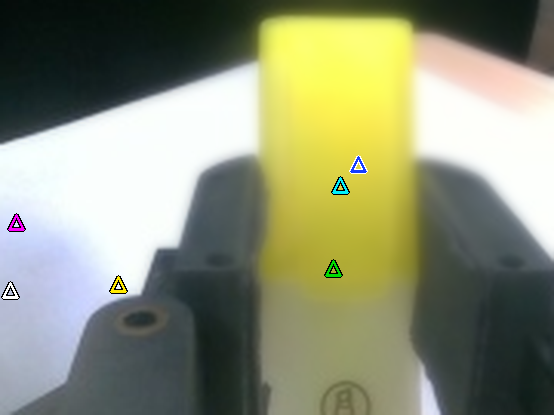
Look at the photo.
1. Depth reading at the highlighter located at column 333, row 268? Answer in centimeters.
9.8
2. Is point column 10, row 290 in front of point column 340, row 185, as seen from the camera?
No
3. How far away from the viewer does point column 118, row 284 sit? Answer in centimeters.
34.4
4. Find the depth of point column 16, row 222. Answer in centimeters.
40.3
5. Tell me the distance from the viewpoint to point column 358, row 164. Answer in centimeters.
9.8
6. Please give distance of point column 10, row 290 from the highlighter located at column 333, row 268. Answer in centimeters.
29.4
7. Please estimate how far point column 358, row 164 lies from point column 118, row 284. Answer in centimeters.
26.7
